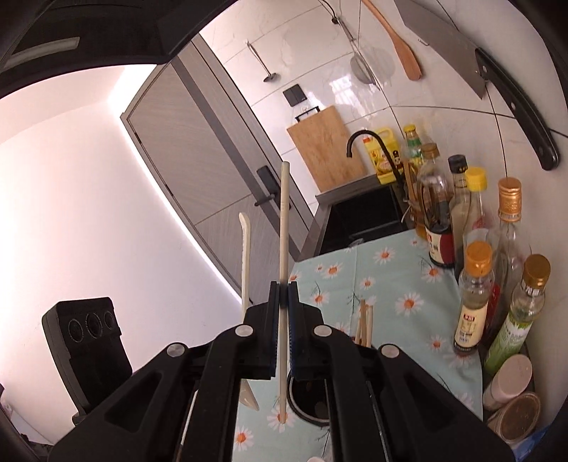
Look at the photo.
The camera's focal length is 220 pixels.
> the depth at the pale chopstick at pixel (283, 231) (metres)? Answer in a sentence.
Looking through the camera, the pale chopstick at pixel (283, 231) is about 0.128 meters away.
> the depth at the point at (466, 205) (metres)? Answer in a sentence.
Looking through the camera, the point at (466, 205) is about 0.242 meters away.
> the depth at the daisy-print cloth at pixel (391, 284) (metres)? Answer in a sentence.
Looking through the camera, the daisy-print cloth at pixel (391, 284) is about 0.445 meters away.
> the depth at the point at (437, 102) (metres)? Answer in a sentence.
Looking through the camera, the point at (437, 102) is about 0.278 meters away.
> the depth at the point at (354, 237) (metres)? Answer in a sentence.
Looking through the camera, the point at (354, 237) is about 1.047 meters away.
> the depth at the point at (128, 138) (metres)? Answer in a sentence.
Looking through the camera, the point at (128, 138) is about 1.278 meters away.
